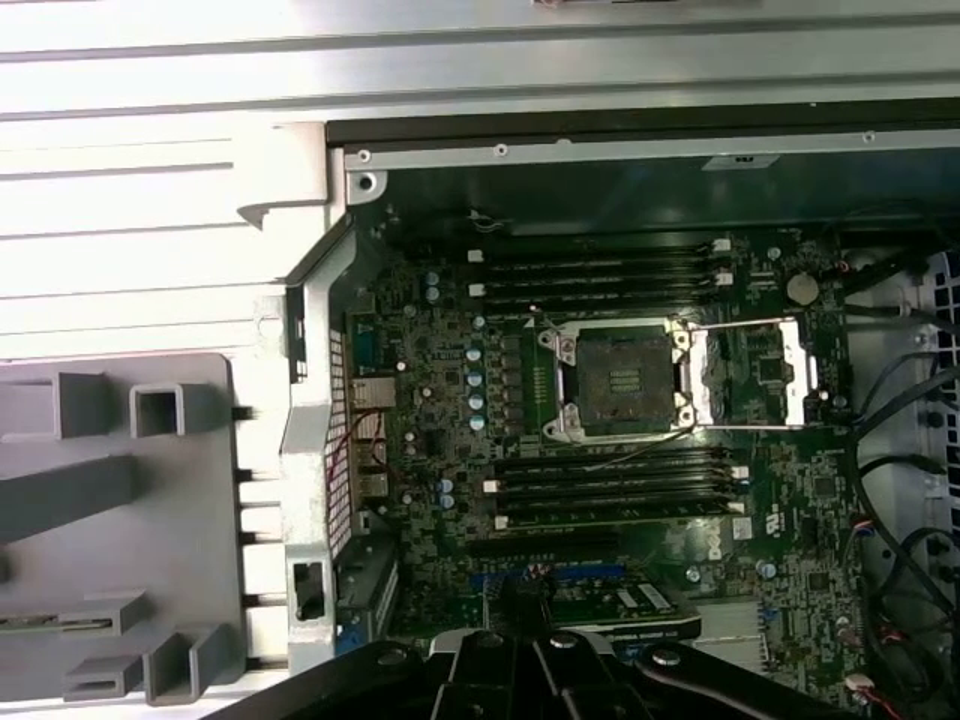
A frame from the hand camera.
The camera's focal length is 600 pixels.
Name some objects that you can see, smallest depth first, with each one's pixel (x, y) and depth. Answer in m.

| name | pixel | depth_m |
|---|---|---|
| black cable | [921, 390] | 0.311 |
| black cable | [914, 206] | 0.338 |
| black cable | [932, 678] | 0.352 |
| black cable | [909, 543] | 0.358 |
| green motherboard | [653, 428] | 0.362 |
| gray plastic tray | [120, 557] | 0.369 |
| black cable | [920, 462] | 0.375 |
| black cable | [854, 282] | 0.380 |
| black cable | [884, 312] | 0.383 |

